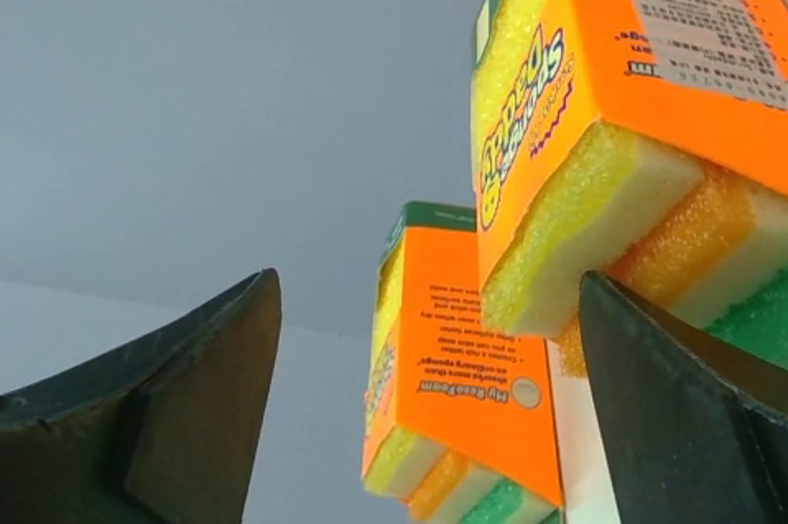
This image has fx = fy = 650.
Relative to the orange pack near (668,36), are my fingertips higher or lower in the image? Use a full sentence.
In the image, the fingertips appear lower than the orange pack near (668,36).

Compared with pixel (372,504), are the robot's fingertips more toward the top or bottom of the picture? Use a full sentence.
The robot's fingertips are closer to the top edge than pixel (372,504).

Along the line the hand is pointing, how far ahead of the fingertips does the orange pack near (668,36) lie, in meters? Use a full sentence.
In the pointing direction, the distance still to close between the jaws and the orange pack near (668,36) is 0.041 meters.

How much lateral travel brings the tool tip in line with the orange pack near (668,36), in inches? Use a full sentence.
The lateral shift required before the jaws line up with the orange pack near (668,36) is 2.1 inches right.

